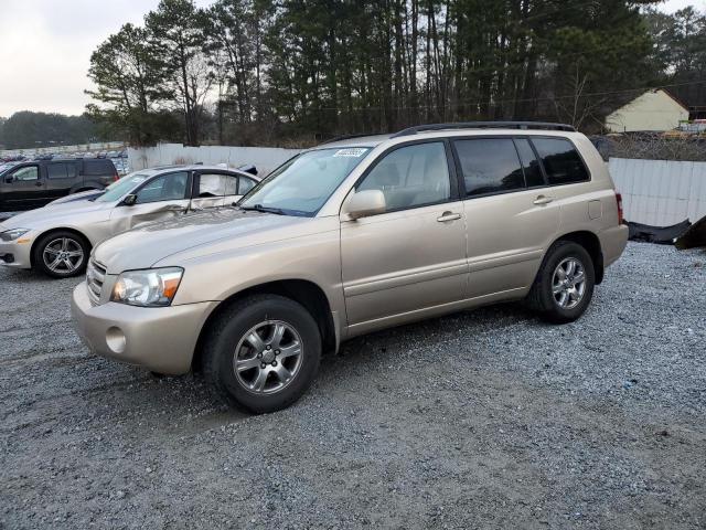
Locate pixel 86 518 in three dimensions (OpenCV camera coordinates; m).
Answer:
(-1.30, 1.24, 2.73)

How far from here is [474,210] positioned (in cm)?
454

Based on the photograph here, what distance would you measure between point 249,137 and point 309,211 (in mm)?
49114

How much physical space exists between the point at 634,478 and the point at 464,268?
1.99 metres

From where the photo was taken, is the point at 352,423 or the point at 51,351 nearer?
the point at 352,423

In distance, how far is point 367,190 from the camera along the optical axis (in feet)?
13.0

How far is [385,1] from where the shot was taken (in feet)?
118

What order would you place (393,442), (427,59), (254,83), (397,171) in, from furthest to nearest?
(254,83) → (427,59) → (397,171) → (393,442)

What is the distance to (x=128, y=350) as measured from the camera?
10.9 ft

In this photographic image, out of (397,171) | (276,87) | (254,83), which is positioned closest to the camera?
(397,171)

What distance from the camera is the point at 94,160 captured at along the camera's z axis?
14.8 meters

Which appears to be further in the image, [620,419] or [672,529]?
[620,419]

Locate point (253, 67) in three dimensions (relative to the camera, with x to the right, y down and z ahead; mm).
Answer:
(-9483, -18705, 53000)

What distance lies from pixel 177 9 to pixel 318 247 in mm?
57239

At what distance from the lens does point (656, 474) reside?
9.77 ft

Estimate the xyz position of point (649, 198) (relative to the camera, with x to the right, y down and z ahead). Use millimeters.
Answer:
(5885, -1326, 11086)

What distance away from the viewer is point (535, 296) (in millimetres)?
5137

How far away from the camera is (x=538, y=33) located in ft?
88.2

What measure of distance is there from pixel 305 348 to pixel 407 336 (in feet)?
5.39

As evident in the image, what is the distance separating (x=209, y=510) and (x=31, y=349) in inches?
132

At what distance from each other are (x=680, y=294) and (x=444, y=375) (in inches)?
143

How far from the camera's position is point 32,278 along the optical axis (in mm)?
8352

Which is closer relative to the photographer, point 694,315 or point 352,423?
point 352,423
